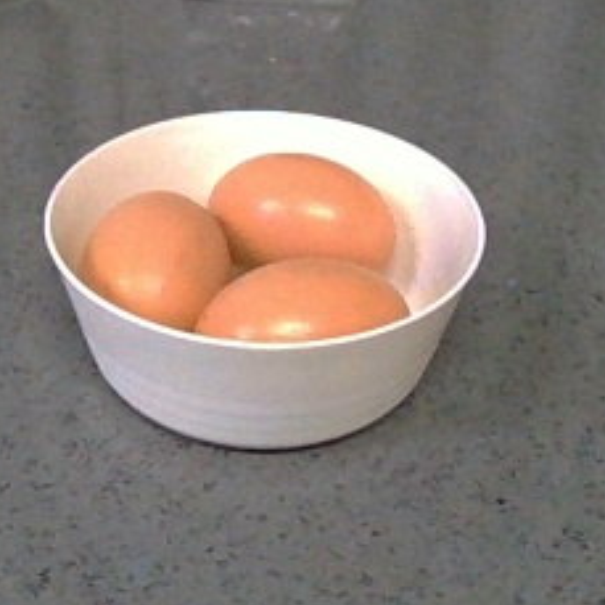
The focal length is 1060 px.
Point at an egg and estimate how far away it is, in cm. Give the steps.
Pixel: (315, 297)
Edges: (202, 312), (393, 288)
Apparent size = √((393 - 202)² + (312 - 288)²) = 193 px
Actual size ≈ 4.9 cm
Depth = focal length × actual size / apparent size = 1060 × 4.9 / 193 = 26.9 cm
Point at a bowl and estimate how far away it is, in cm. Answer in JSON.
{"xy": [233, 394], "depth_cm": 25.1}
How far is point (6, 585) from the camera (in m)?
0.234
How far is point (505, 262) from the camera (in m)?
0.348
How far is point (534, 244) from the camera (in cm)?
35.9
